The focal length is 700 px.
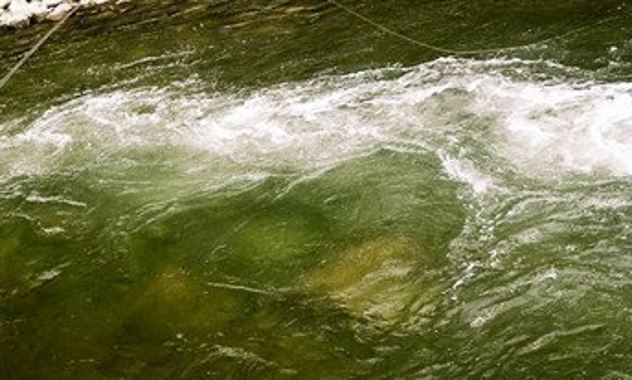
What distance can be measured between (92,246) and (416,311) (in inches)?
111

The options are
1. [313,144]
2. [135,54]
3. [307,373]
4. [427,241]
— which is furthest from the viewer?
[135,54]

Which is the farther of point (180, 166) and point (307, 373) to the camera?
point (180, 166)

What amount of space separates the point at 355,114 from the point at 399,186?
1385 mm

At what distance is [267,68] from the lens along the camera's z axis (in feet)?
27.8

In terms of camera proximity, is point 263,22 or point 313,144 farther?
point 263,22

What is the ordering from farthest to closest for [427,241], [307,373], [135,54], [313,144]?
[135,54] > [313,144] > [427,241] > [307,373]

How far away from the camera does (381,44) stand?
8.54 m

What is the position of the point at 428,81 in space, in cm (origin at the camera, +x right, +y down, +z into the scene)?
(115, -112, 735)

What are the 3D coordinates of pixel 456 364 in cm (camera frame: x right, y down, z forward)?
(80, 100, 415)

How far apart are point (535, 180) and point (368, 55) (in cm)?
335

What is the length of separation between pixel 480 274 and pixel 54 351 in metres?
2.95

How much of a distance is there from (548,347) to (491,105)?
3.01 m

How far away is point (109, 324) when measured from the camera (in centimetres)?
492

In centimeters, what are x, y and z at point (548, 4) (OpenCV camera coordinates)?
(275, -221, 863)

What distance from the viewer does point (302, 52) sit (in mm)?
8785

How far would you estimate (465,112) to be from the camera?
660cm

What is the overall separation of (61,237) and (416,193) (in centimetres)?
307

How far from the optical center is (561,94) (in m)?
6.59

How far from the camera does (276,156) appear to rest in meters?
6.57

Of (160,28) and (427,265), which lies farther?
(160,28)

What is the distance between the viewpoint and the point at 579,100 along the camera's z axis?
645 cm

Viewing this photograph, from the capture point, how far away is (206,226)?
5.83 m
